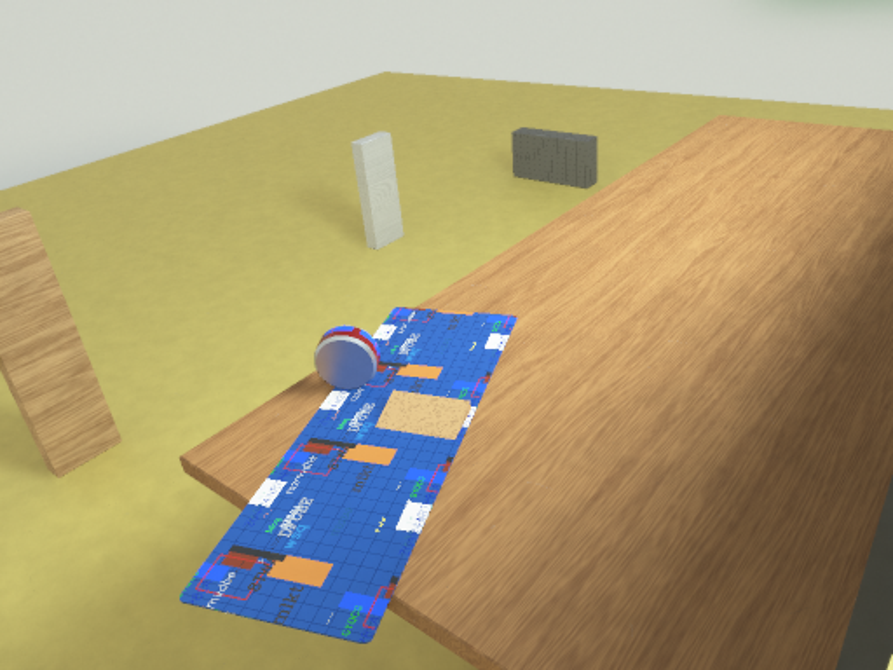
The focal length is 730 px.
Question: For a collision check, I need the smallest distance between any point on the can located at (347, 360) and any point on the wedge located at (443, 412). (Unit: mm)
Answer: 37 millimeters

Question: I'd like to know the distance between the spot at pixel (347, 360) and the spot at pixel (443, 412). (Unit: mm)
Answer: 150 millimeters

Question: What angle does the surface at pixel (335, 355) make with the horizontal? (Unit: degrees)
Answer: 90 degrees

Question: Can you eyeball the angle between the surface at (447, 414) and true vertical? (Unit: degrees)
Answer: 77 degrees

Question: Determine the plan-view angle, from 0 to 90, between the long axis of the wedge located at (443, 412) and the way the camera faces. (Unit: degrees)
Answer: 67 degrees

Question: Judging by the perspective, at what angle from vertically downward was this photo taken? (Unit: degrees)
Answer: 59 degrees

